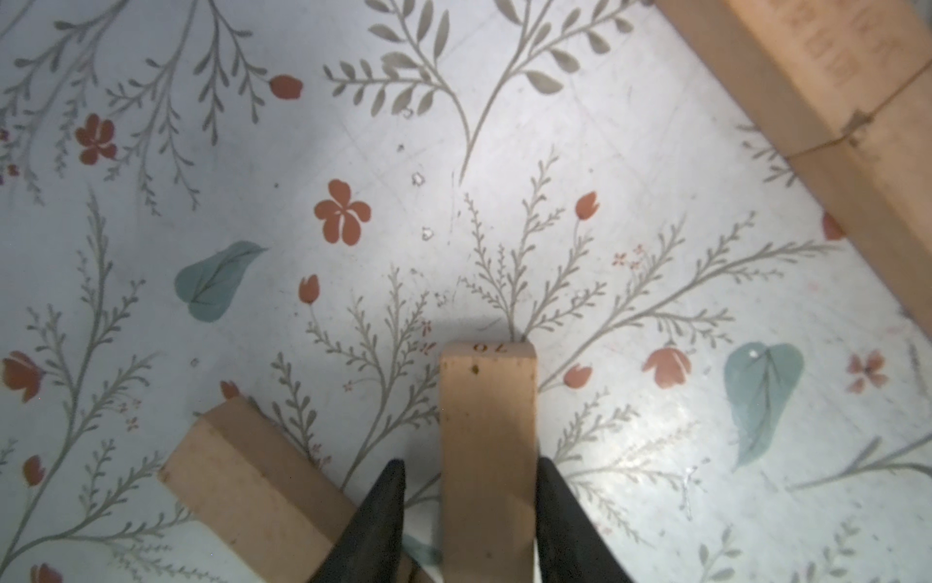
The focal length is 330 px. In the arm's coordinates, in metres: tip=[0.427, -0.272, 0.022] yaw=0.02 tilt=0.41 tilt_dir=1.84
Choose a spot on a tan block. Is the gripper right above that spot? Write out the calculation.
Tan block: pixel (487, 403)
Spot straight below the gripper: (466, 474)
Offset right in the image: about 0.006 m
Offset up in the image: about 0.025 m
Image right, in the arm's axes = (cos(yaw), sin(yaw)) = (cos(0.02), sin(0.02)) = (1.000, 0.020)
Image up, in the arm's axes = (-sin(yaw), cos(yaw)) = (-0.020, 1.000)
Move = offset right * image right + offset up * image up = 0.006 * (1.000, 0.020) + 0.025 * (-0.020, 1.000) = (0.005, 0.025) m
Target = tip + move = (0.427, -0.272) + (0.005, 0.025) = (0.432, -0.247) m
Distance to move = sqrt(0.005^2 + 0.025^2) = 0.025 m
Lined up (within 0.02 m)? 0.025 >= 0.02, so no
